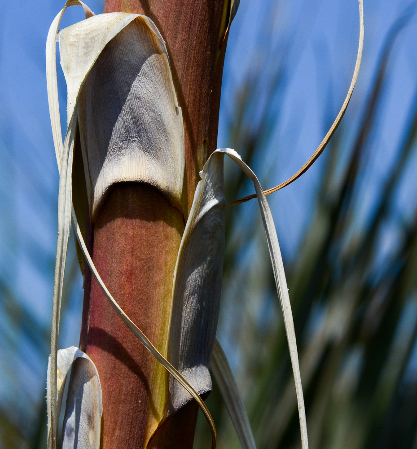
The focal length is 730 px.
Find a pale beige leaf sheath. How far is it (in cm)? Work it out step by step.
Position in the image: (199, 285)
Edges: (182, 405), (213, 156)
Span in the image = sqrt((213 - 182)^2 + (405 - 156)^2) = 251 px
Actual span: about 11.0 cm
Distance = focal length * actual span / span in the image = 730 * 11.0 / 251 = 32.0 cm
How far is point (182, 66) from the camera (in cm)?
33.5
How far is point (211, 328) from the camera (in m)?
0.32
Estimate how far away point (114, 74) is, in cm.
32.6
